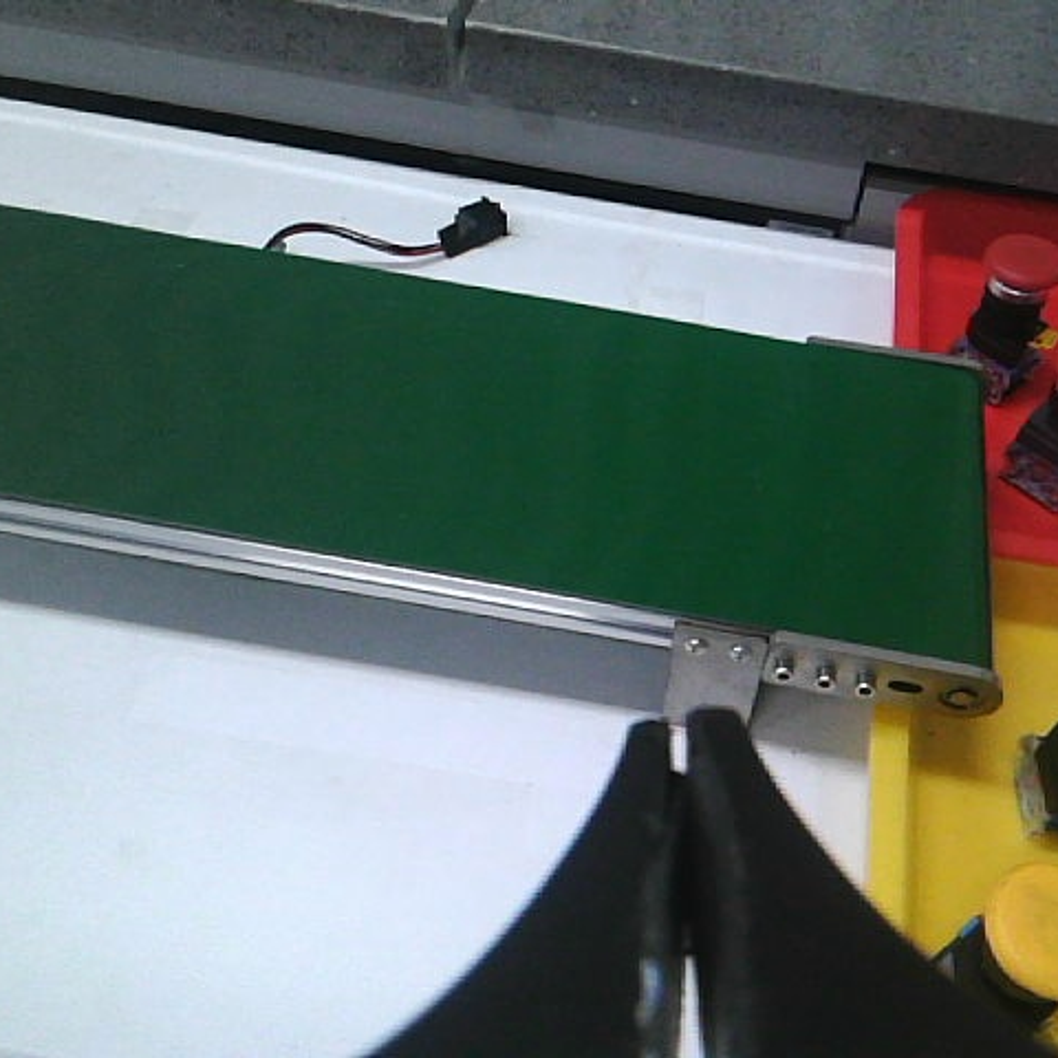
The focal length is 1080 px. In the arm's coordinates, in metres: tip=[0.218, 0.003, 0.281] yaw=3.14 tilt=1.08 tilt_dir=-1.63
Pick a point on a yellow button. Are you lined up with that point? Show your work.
Yellow button: at (1050, 926)
Going straight down, the gripper lands: below the picture
Error right in the picture ≈ 0.116 m
Error up in the picture ≈ 0.060 m
Picture right, in the arm's axes = (cos(yaw), sin(yaw)) = (cos(3.14), sin(3.14)) = (-1.000, 0.002)
Picture up, in the arm's axes = (-sin(yaw), cos(yaw)) = (-0.002, -1.000)
Move = error right · picture right + error up · picture up = 0.116 · (-1.000, 0.002) + 0.060 · (-0.002, -1.000) = (-0.116, -0.060) m
Goal = tip + move = (0.218, 0.003) + (-0.116, -0.060) = (0.102, -0.057) m
Length of the move = √((-0.116)² + (-0.060)²) = 0.131 m
Lined up (within 0.02 m)? 0.131 ≥ 0.02, so no
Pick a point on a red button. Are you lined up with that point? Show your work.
Red button: at (1026, 263)
Going straight down, the gripper lands: below the picture
Error right in the picture ≈ 0.173 m
Error up in the picture ≈ 0.355 m
Picture right, in the arm's axes = (cos(yaw), sin(yaw)) = (cos(3.14), sin(3.14)) = (-1.000, 0.002)
Picture up, in the arm's axes = (-sin(yaw), cos(yaw)) = (-0.002, -1.000)
Move = error right · picture right + error up · picture up = 0.173 · (-1.000, 0.002) + 0.355 · (-0.002, -1.000) = (-0.174, -0.355) m
Goal = tip + move = (0.218, 0.003) + (-0.174, -0.355) = (0.044, -0.352) m
Length of the move = √((-0.174)² + (-0.355)²) = 0.395 m
Lined up (within 0.02 m)? 0.395 ≥ 0.02, so no
